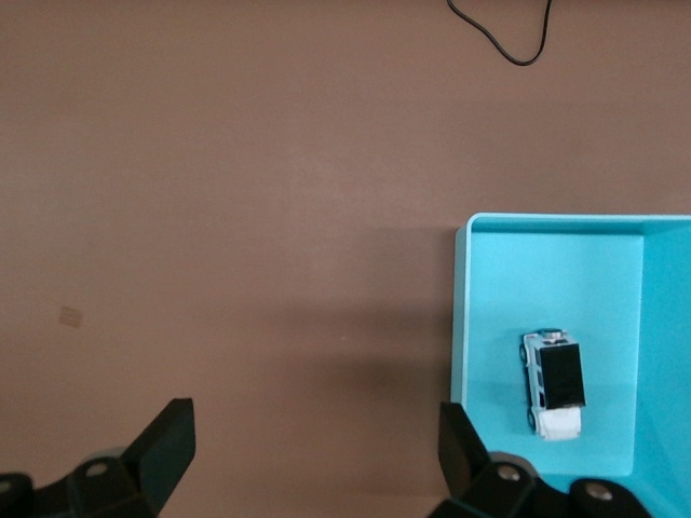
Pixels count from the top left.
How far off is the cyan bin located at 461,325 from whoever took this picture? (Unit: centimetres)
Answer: ~43.4 centimetres.
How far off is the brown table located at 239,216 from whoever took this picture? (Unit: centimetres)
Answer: ~51.5 centimetres.
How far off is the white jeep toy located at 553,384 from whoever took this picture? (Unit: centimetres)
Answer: ~45.6 centimetres.
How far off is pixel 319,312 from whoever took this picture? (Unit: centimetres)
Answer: ~51.5 centimetres.
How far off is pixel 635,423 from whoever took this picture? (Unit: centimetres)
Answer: ~50.1 centimetres.
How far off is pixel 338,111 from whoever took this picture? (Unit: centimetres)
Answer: ~50.4 centimetres.
